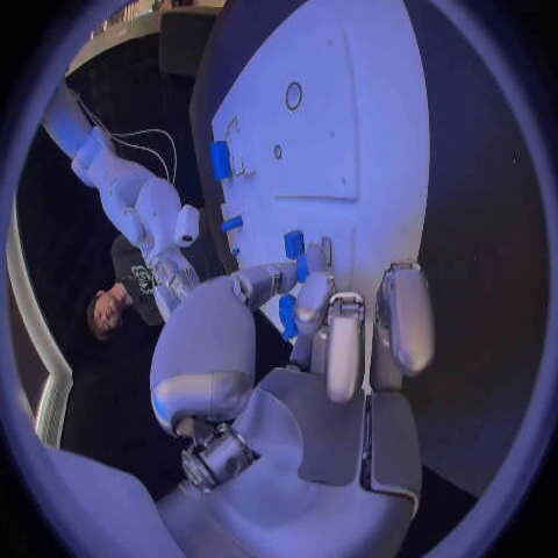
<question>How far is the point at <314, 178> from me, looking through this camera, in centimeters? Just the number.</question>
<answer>12.6</answer>
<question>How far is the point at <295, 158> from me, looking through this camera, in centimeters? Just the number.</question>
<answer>13.4</answer>
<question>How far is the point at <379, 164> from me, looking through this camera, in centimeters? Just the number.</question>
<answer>8.5</answer>
